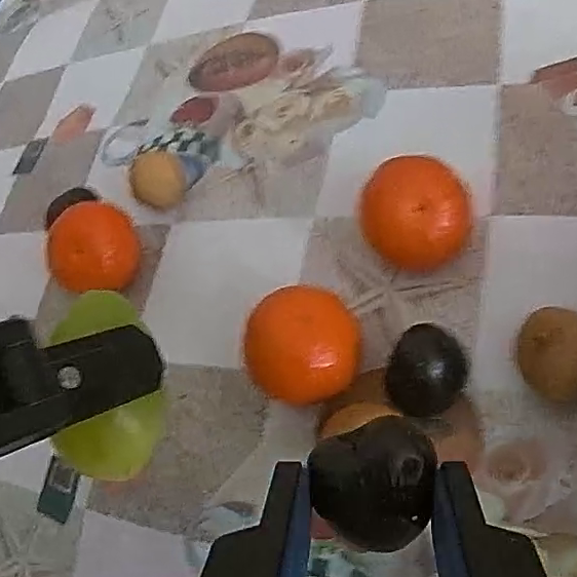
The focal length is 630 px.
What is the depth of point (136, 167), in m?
0.248
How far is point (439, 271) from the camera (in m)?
0.209
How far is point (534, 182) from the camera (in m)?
0.210
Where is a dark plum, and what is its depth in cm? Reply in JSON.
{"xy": [373, 483], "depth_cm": 12.1}
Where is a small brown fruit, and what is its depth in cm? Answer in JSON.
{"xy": [560, 351], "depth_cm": 16.2}
